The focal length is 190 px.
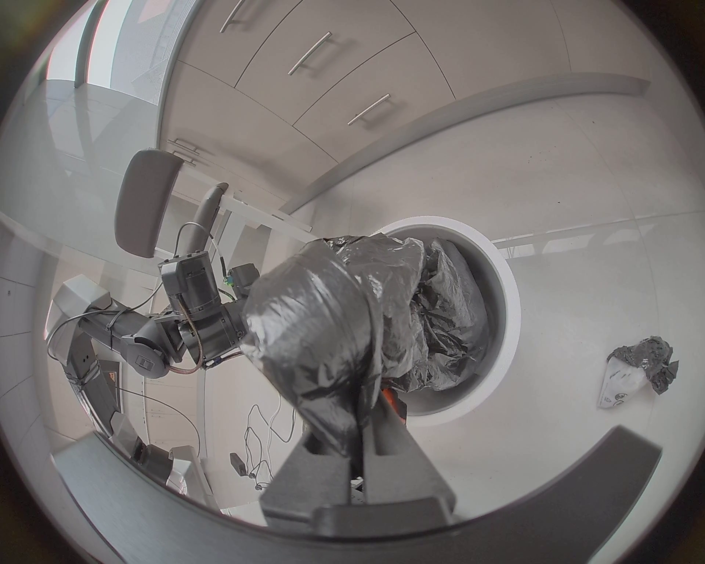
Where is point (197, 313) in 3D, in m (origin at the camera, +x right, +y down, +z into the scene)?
(-0.170, 0.034, 0.168)

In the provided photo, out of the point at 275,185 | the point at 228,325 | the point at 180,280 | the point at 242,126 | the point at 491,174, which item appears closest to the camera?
the point at 180,280

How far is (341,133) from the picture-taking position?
51.9 cm

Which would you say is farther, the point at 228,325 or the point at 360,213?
the point at 360,213

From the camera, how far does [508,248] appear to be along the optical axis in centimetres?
32.7

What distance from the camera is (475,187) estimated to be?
0.399 metres

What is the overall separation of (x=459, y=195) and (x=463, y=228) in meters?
0.346

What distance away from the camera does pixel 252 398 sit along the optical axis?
895mm

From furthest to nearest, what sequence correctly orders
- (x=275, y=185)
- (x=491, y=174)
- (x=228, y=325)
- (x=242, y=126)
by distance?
1. (x=275, y=185)
2. (x=242, y=126)
3. (x=491, y=174)
4. (x=228, y=325)

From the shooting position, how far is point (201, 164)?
0.602 meters

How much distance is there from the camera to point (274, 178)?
2.395 ft

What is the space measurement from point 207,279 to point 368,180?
67.5 centimetres

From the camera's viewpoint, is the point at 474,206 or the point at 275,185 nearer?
the point at 474,206

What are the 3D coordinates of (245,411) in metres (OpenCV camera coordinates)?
(-0.672, 0.802, 0.931)

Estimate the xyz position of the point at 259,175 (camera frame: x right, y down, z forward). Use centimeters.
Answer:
(-40.9, -46.3, 70.5)

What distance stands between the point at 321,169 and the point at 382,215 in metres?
0.336

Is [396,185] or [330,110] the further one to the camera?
[396,185]

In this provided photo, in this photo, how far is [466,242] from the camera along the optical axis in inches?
6.87

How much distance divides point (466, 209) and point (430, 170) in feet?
0.639

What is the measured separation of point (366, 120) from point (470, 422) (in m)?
0.816

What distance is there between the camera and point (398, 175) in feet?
1.907

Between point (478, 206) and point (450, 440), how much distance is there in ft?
1.731

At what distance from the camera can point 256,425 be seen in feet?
2.687
